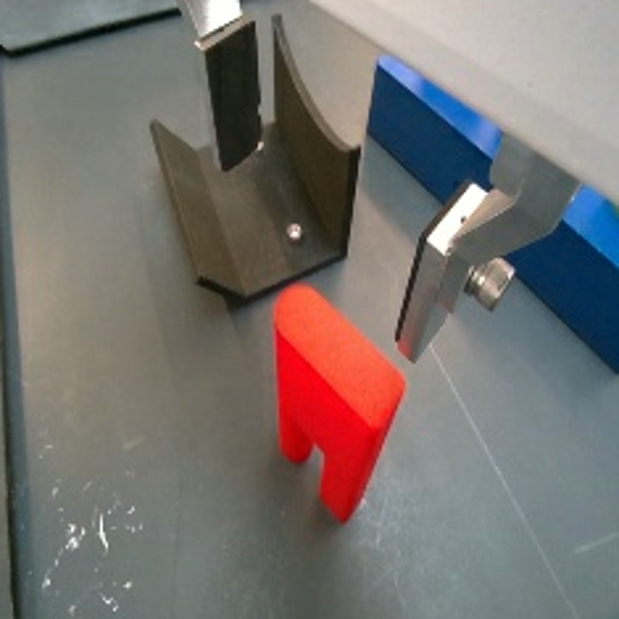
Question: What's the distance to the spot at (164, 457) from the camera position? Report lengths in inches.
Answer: 9.1

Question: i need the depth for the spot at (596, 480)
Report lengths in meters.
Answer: 0.234

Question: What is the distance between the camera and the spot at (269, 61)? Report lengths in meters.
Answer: 0.394

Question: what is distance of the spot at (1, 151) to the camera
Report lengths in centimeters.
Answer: 33.0

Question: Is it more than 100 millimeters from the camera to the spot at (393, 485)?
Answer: yes

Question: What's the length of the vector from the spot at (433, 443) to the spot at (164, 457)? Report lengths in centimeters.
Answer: 15.4

